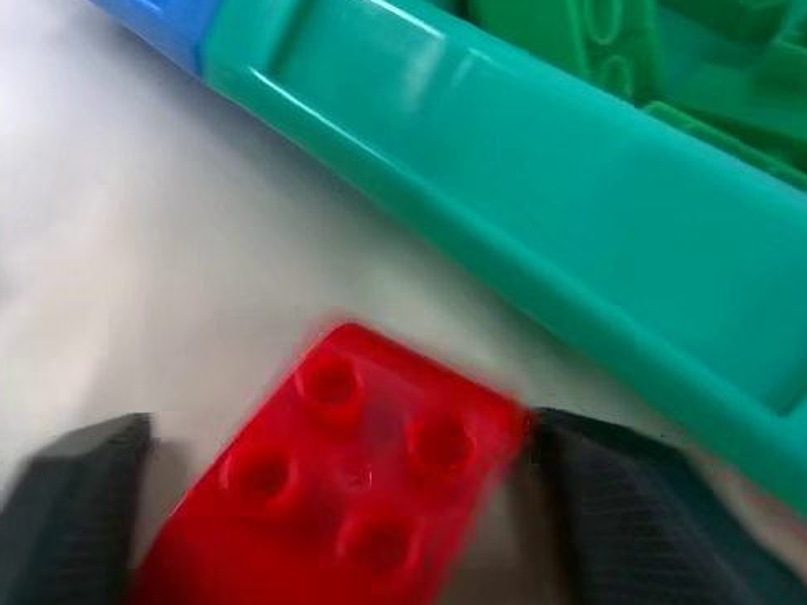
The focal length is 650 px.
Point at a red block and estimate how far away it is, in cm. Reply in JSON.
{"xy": [288, 582], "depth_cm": 7.6}
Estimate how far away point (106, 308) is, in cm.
11.9
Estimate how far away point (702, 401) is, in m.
0.07
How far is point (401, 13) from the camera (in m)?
0.09
